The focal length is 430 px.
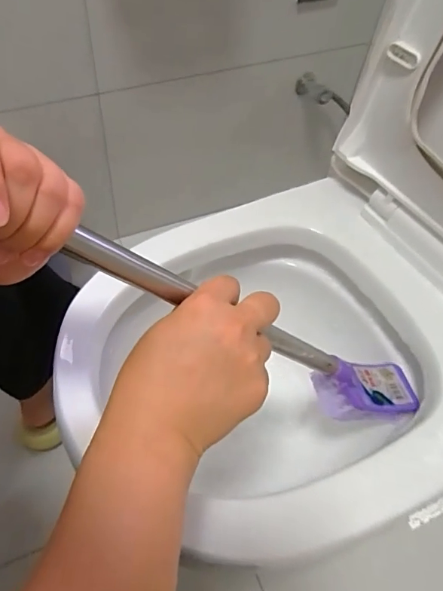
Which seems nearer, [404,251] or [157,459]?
[157,459]

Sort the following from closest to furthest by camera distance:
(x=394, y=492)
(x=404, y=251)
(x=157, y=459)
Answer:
1. (x=157, y=459)
2. (x=394, y=492)
3. (x=404, y=251)

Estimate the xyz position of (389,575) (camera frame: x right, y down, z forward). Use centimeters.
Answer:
(26.3, 44.5, 78.8)

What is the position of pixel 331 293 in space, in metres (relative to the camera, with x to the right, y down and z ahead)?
(0.135, -0.009, 0.572)

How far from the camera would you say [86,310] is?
43.1cm

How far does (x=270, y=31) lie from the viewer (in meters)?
0.795

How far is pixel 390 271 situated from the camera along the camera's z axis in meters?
0.519

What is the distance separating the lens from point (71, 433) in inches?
14.58

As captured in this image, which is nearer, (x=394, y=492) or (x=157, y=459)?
(x=157, y=459)

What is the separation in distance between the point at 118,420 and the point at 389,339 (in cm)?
39.4

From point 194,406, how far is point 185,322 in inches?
1.83

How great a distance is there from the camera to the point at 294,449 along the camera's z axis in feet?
1.931

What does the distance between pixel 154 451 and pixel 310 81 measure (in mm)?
890

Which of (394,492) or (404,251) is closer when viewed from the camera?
(394,492)

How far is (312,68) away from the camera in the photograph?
889mm

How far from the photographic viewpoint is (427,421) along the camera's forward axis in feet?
1.333

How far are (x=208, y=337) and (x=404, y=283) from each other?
13.30 inches

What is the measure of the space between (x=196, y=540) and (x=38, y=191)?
277mm

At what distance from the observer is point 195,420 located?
0.237 m

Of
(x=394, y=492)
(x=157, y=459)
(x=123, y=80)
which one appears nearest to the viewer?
(x=157, y=459)

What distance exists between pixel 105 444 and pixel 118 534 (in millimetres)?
42

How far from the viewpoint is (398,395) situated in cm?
48.4

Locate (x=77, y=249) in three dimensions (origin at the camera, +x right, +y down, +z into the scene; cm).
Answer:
(-7.9, -2.6, 21.9)
